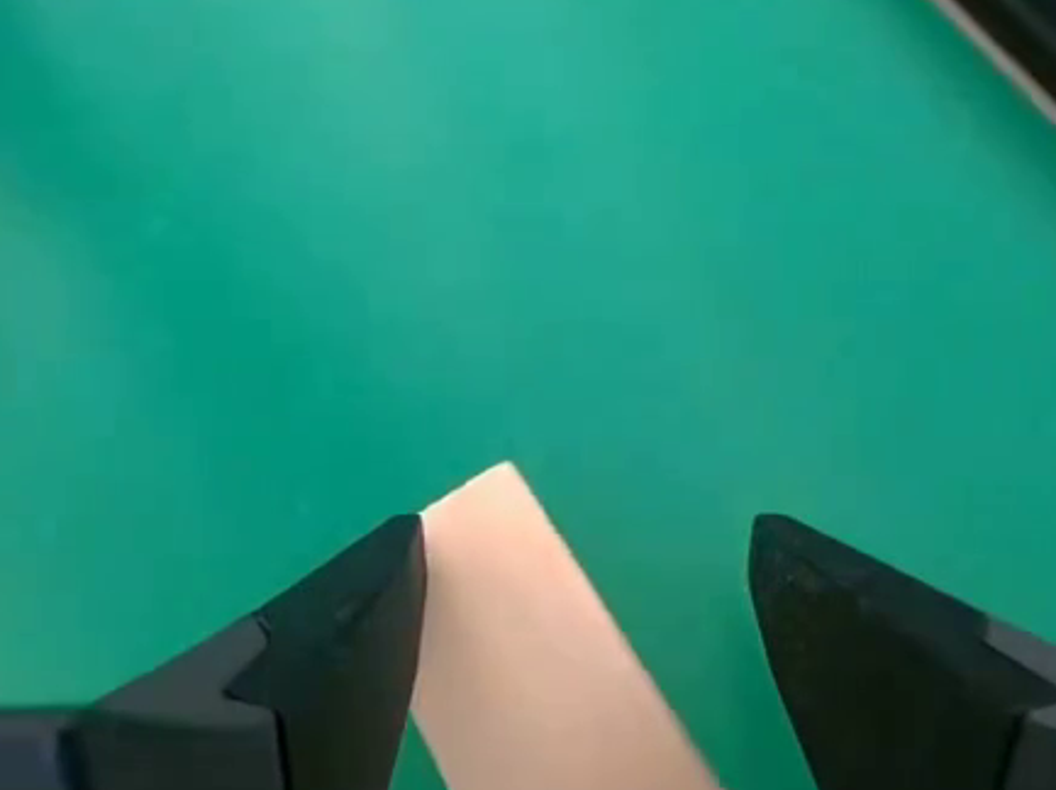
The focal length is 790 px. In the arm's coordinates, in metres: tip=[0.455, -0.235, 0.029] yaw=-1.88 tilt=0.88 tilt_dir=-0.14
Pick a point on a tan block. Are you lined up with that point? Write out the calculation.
Tan block: pixel (554, 664)
Spot straight below the gripper: (599, 587)
Error right in the image: about -0.008 m
Error up in the image: about -0.012 m
Image right, in the arm's axes = (cos(yaw), sin(yaw)) = (cos(-1.88), sin(-1.88)) = (-0.304, -0.953)
Image up, in the arm's axes = (-sin(yaw), cos(yaw)) = (0.953, -0.304)
Move = error right * image right + error up * image up = -0.008 * (-0.304, -0.953) + (-0.012) * (0.953, -0.304) = (-0.009, 0.011) m
Target = tip + move = (0.455, -0.235) + (-0.009, 0.011) = (0.446, -0.224) m
Distance to move = sqrt((-0.009)^2 + 0.011^2) = 0.014 m
Lined up (within 0.02 m)? 0.014 < 0.02, so yes
